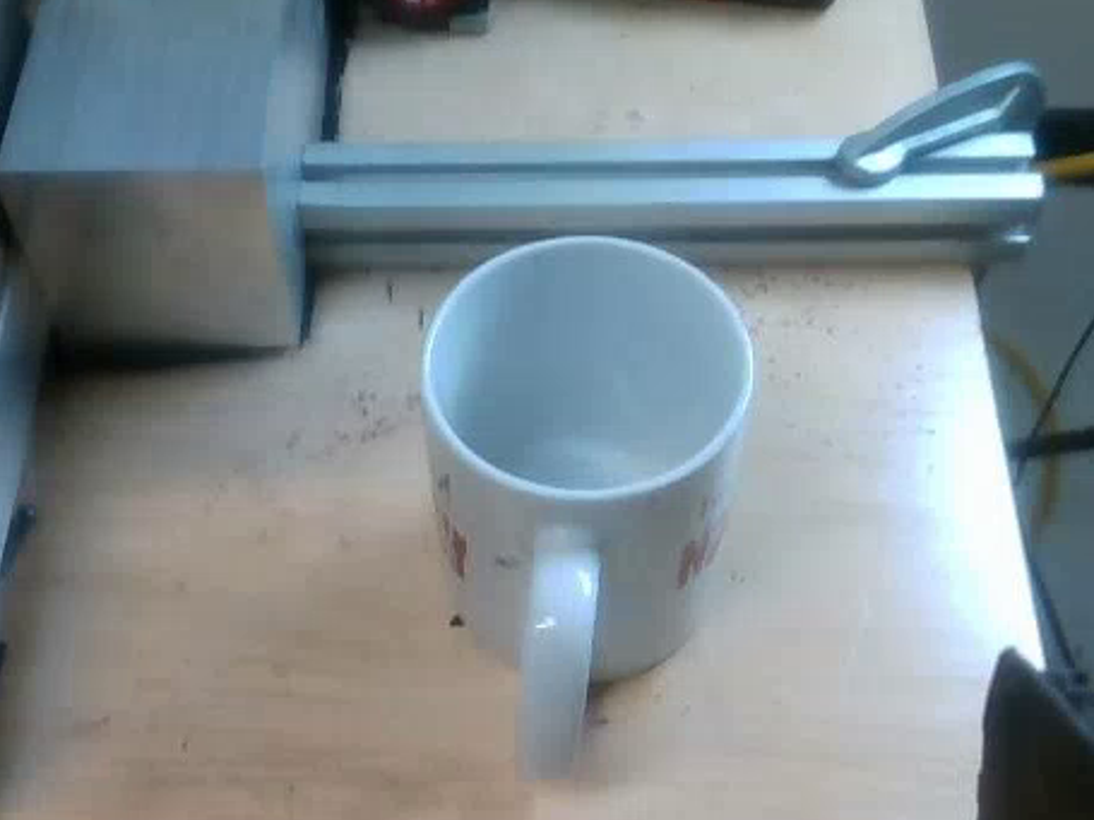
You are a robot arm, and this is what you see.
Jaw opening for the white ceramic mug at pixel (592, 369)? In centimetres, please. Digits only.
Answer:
7.5
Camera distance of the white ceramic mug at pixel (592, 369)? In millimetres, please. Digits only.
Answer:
410
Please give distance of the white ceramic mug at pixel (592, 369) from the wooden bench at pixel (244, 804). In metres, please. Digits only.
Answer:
0.153
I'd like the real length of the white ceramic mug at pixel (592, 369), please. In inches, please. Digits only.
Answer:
4.8
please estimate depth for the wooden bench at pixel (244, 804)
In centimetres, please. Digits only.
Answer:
39.7
